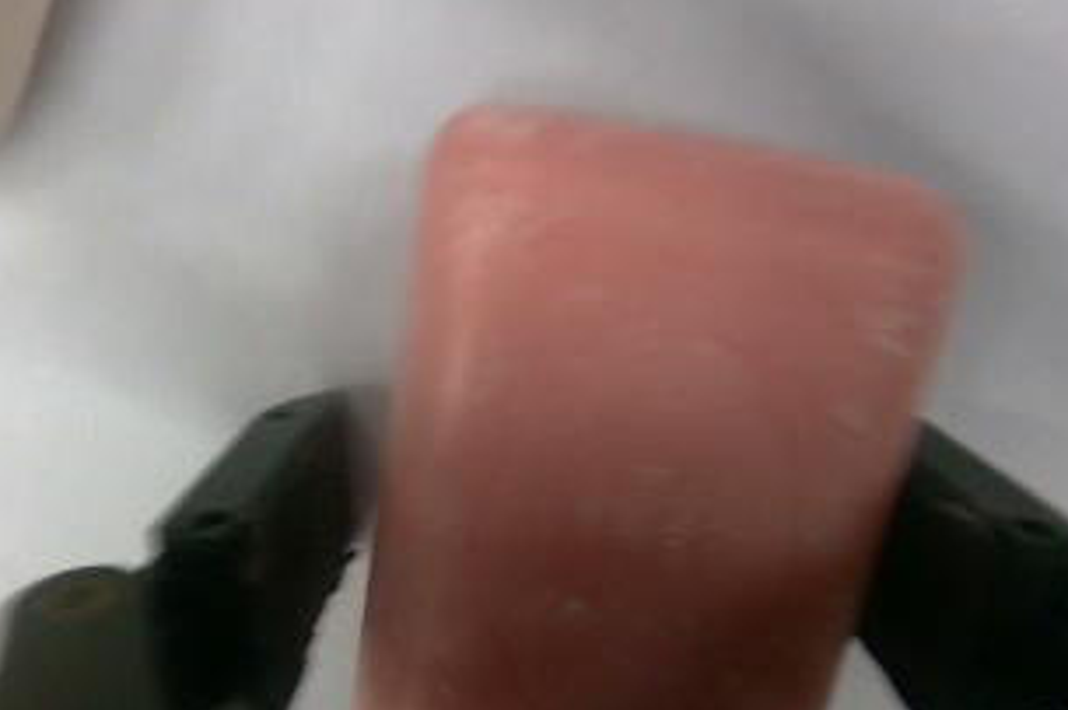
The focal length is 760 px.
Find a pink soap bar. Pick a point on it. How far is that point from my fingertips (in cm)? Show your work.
Where the fingertips would meet: at (563, 456), depth ≈ 11.2 cm
Pink soap bar: at (681, 299), depth ≈ 6.8 cm
Ahead = object depth - fingertip depth = 6.8 - 11.2 = -4.4 cm
Right of the fingertips ≈ 0.7 cm
Down from the fingertips ≈ -1.7 cm
Total distance = sqrt(ahead^2 + right^2 + down^2) = sqrt((-4.4)^2 + 0.7^2 + (-1.7)^2) = 4.8 cm
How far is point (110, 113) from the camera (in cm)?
9.4
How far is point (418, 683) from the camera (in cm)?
8.0
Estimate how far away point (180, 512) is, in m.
0.066
